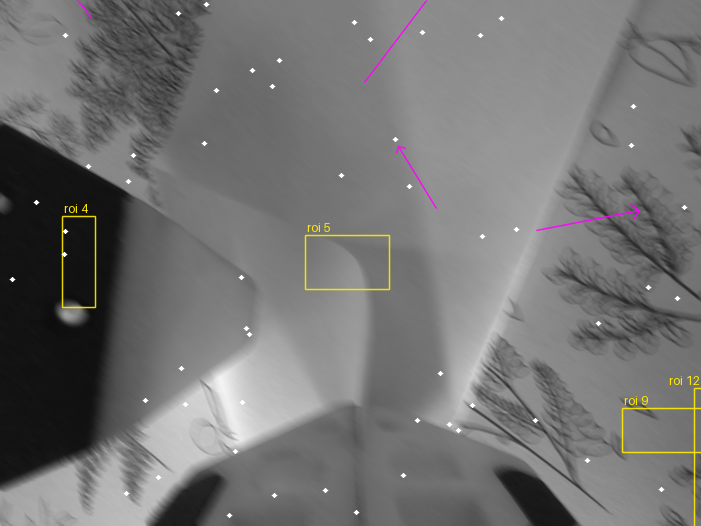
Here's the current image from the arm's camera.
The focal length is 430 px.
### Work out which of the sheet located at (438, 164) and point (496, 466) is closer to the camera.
point (496, 466)

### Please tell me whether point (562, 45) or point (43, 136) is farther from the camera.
point (43, 136)

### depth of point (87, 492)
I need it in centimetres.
12.5

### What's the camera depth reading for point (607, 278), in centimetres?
7.9

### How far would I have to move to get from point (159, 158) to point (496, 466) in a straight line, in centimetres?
11.0

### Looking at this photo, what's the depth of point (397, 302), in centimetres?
9.2

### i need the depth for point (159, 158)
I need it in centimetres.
11.8

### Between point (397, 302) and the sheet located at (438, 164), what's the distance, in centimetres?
3.0

